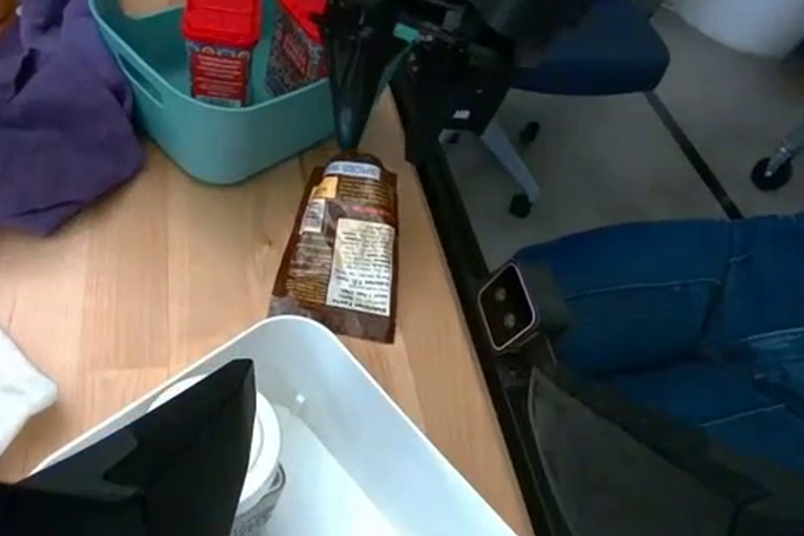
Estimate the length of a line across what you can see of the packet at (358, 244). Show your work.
Real span ~ 7.1 cm
Edges: (291, 231), (396, 252)
Span in the image = sqrt((396 - 291)**2 + (252 - 231)**2) = 107 px
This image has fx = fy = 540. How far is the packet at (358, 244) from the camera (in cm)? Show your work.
Distance = focal length * real span / span in the image = 540 * 7.1 / 107 = 35.8 cm
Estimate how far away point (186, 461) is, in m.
0.07
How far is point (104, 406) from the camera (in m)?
0.28
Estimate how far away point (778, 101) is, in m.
2.35
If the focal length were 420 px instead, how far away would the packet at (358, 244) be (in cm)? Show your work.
Distance = focal length * real span / span in the image = 420 * 7.1 / 107 = 27.9 cm
